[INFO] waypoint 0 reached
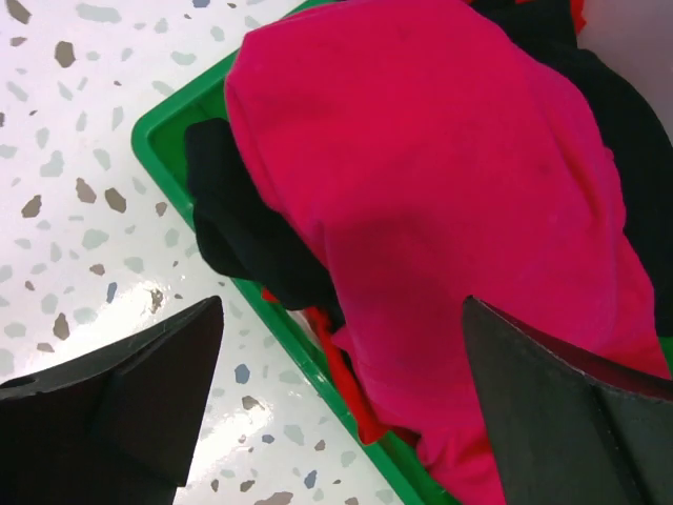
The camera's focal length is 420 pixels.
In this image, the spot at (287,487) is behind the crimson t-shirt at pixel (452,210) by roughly 160 millimeters.
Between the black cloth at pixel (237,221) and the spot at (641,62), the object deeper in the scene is the spot at (641,62).
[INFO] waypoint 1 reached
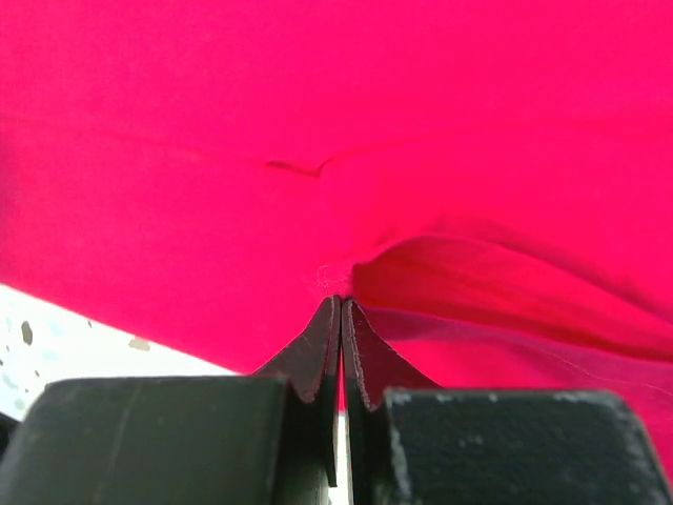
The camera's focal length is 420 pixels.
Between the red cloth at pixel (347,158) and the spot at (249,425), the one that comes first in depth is the spot at (249,425).
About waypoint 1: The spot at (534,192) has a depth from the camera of 173 millimeters.
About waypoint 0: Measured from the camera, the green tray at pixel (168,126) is 255 millimeters away.
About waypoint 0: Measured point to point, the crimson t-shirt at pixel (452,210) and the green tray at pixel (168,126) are 186 millimeters apart.
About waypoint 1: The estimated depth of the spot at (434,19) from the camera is 169 millimeters.
